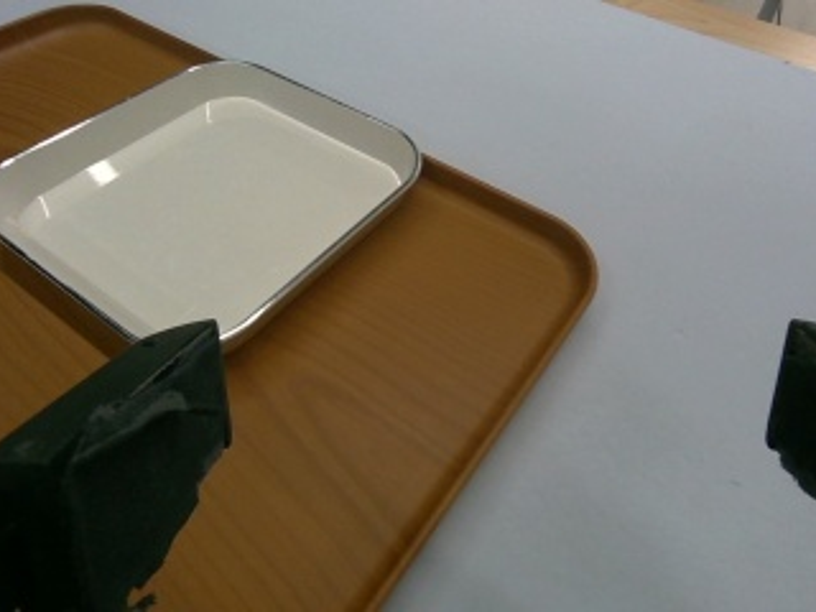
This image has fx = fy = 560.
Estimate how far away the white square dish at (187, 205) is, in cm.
27.4
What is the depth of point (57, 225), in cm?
24.7
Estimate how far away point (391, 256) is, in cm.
24.4
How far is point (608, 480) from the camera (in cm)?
18.9
